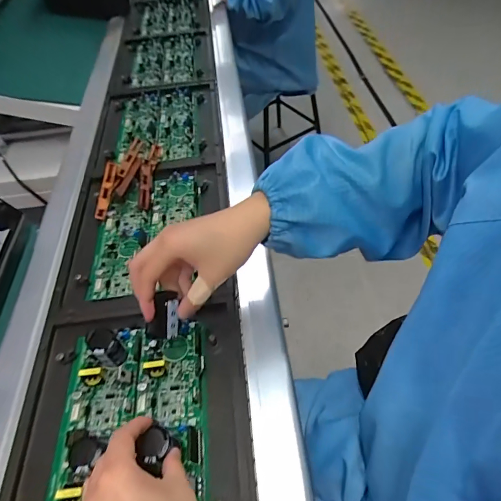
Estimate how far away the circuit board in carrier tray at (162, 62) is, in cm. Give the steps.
Edges: (114, 67), (212, 55)
Real span ≈ 23.7 cm
Apparent span = √((212 − 114)² + (67 − 55)²) = 99 px
Focal length ≈ 380 px
Depth = focal length × real span / apparent span = 380 × 23.7 / 99 = 91.0 cm
